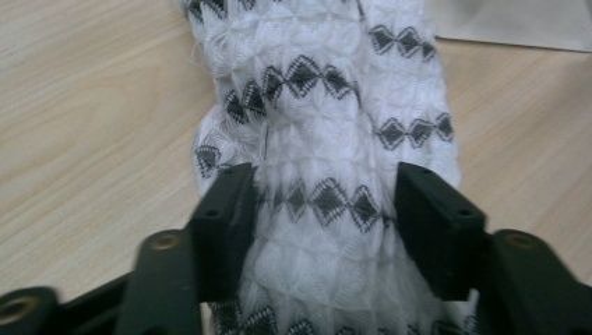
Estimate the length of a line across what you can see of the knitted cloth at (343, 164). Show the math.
Physical span ≈ 8.7 cm
Edges: (199, 179), (456, 153)
Apparent span = √((456 - 199)² + (179 - 153)²) = 258 px
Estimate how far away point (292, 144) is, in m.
0.09
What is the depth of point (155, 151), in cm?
11.7
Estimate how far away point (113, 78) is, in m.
0.13
